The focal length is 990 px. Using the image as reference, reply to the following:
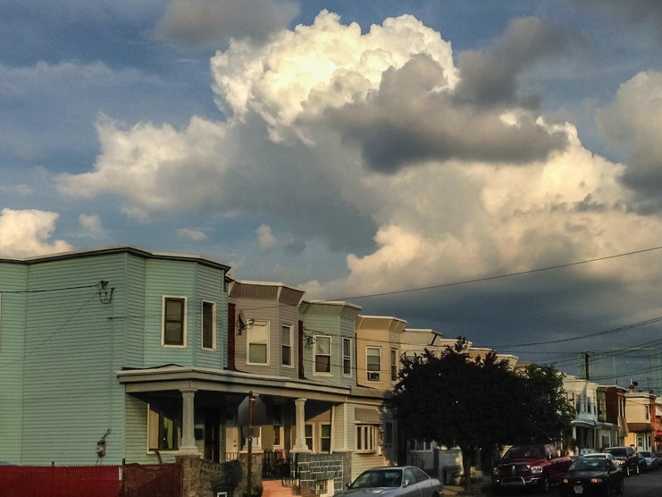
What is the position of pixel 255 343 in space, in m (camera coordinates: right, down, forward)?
(-2.74, 3.49, 36.66)

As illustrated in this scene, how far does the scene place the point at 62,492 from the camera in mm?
25123

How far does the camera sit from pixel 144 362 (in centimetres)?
3107

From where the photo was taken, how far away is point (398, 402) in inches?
1616

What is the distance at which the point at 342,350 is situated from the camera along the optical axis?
42005 millimetres

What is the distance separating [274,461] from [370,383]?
1504cm

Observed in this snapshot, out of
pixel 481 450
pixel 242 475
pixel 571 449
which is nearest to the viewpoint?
pixel 242 475

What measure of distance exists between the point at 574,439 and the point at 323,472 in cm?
4870

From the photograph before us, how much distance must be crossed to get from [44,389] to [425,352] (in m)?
16.4

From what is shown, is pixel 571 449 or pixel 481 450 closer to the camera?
pixel 481 450

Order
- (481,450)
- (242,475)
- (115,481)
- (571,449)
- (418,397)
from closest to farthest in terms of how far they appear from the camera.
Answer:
(115,481), (242,475), (418,397), (481,450), (571,449)

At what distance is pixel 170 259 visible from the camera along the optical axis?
32011 mm

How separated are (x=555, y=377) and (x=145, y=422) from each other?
114 ft

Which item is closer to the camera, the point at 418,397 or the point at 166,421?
the point at 166,421

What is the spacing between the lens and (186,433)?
91.3 feet

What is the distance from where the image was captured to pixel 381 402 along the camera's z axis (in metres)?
42.6

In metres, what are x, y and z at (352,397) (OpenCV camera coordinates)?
(0.87, 5.97, 40.00)

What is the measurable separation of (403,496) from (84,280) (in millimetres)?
13018

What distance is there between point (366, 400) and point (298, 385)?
795 centimetres

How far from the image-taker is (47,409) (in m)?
31.5

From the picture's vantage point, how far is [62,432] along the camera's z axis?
31119 mm

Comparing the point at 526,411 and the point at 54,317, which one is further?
the point at 526,411

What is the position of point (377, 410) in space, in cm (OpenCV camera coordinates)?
(201, 698, 4282)
